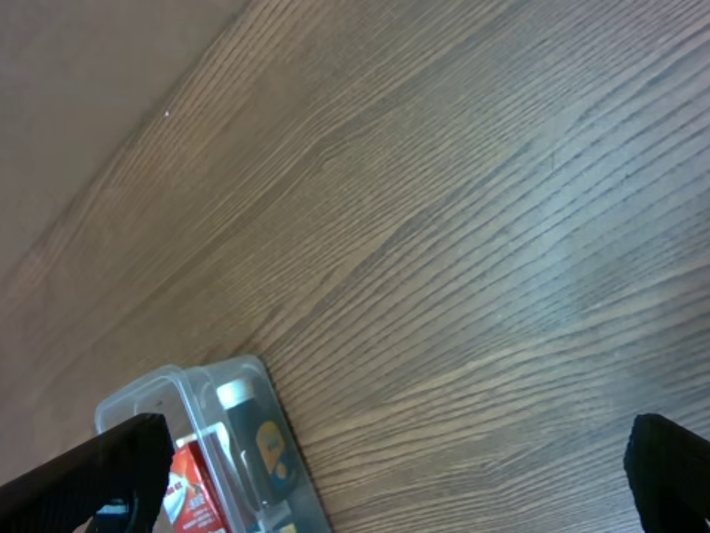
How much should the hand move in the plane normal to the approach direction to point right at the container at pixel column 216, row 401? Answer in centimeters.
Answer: left 14.7 and down 19.8
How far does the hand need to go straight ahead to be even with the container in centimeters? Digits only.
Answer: 24.1
